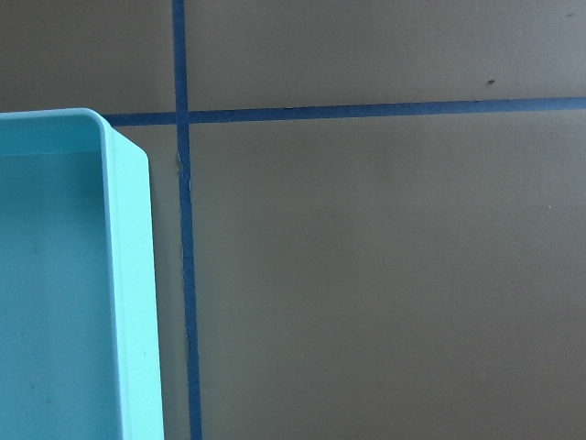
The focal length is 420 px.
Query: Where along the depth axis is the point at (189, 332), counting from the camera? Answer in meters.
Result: 0.364 meters.
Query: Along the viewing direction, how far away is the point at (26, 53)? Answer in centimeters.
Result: 35.6 centimeters.
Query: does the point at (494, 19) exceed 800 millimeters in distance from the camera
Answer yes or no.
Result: No.
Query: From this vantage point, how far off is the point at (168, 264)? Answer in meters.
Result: 0.362 meters.
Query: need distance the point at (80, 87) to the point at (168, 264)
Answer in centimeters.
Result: 16.7 centimeters.
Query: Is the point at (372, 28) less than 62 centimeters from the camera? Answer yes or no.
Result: Yes.
